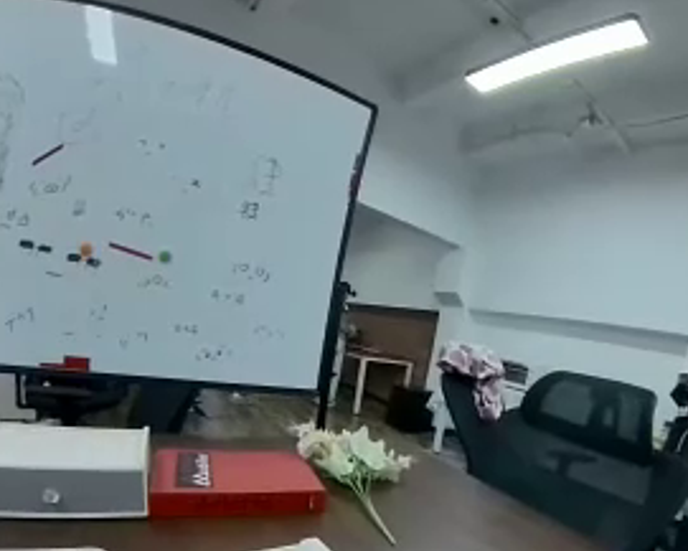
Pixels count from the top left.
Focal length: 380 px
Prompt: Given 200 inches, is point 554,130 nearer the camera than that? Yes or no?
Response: yes

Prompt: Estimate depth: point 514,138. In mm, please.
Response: 3536 millimeters

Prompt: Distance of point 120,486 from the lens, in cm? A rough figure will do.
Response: 43 centimeters

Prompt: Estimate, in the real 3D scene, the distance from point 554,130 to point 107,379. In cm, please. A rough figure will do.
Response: 371 centimeters

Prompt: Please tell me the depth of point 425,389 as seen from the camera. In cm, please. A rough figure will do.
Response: 381 centimeters

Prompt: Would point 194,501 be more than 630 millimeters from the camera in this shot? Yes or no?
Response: no

